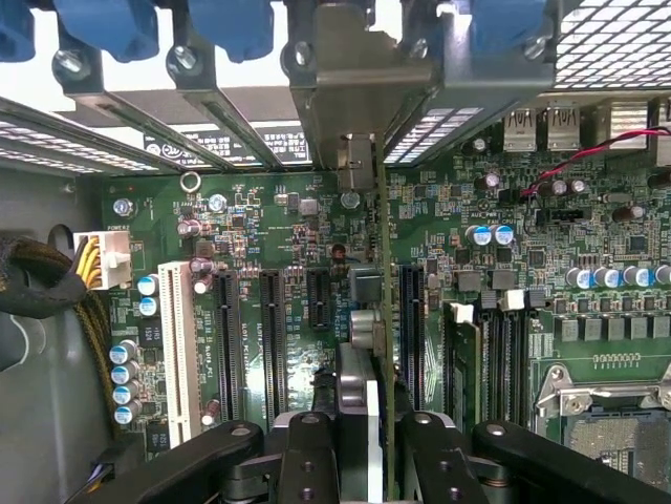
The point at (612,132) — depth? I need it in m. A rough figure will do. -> 0.15 metres
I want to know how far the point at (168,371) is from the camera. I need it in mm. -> 174 millimetres
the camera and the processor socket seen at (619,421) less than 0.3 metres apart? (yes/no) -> Yes
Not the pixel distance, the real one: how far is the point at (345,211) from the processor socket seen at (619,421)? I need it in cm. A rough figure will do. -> 16 centimetres
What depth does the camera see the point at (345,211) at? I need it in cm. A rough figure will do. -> 18 centimetres
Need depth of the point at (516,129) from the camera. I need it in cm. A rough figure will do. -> 17 centimetres
